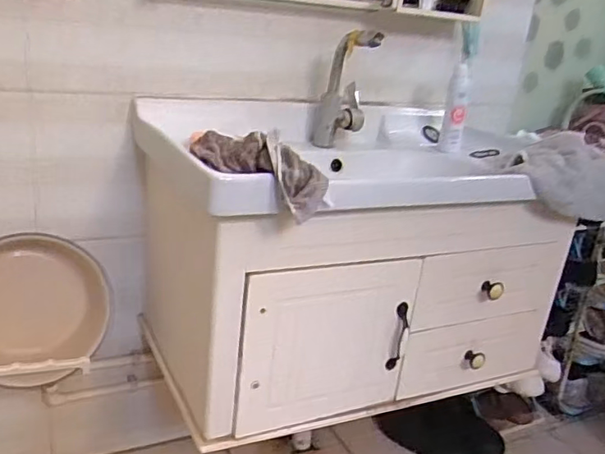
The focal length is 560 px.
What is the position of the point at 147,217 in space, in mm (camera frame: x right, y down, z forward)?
(-331, -21, 1178)

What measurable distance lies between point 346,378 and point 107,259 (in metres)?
0.57

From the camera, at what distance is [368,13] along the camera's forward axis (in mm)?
1217

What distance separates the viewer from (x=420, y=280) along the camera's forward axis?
39.35 inches

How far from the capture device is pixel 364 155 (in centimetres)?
128.7

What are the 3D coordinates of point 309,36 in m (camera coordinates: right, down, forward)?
(0.014, -0.411, 1.237)

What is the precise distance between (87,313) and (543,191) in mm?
868

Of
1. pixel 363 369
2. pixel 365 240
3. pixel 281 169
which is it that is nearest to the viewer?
pixel 281 169

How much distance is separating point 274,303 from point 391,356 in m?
0.29

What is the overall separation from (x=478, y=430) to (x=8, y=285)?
129.0cm

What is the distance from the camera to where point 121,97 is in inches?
42.39

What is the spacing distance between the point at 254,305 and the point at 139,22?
619 millimetres

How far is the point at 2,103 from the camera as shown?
3.242ft

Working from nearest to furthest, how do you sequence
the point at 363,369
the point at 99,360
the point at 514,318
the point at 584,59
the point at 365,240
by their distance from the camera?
1. the point at 365,240
2. the point at 363,369
3. the point at 514,318
4. the point at 99,360
5. the point at 584,59

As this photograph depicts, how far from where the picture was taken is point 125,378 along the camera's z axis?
4.505ft

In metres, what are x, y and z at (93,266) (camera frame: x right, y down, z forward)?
(-0.406, 0.076, 1.062)

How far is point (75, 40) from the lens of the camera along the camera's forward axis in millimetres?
1052

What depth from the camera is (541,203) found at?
1059 millimetres

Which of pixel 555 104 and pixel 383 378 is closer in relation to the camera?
pixel 383 378

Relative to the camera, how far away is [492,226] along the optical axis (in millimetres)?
1075

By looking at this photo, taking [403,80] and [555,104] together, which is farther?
[555,104]

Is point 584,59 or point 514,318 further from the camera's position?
point 584,59

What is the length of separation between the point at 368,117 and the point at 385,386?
0.62 metres
